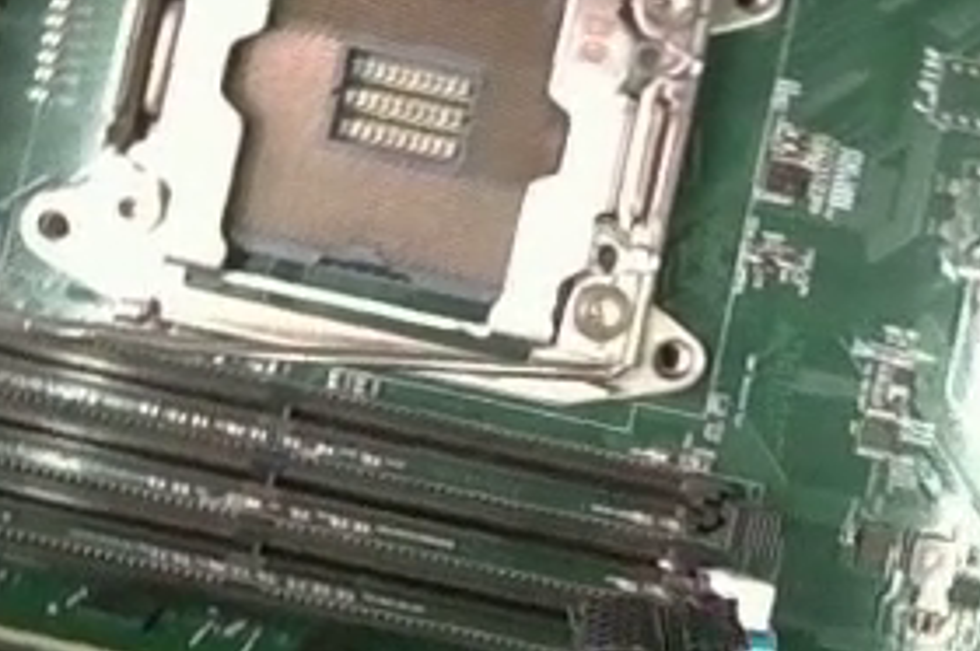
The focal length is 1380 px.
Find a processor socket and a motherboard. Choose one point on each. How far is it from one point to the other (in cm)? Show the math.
Processor socket: pixel (411, 68), depth ≈ 20.5 cm
Motherboard: pixel (253, 113), depth ≈ 20.3 cm
Offset across the image ≈ 2.4 cm
Depth offset = 20.5 - 20.3 = 0.2 cm
Straight-line distance = √(offset across the image² + depth offset²) = √(2.4² + 0.2²) = 2.4 cm
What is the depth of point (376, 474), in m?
0.204
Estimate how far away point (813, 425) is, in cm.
20.7
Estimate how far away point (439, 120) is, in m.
0.205
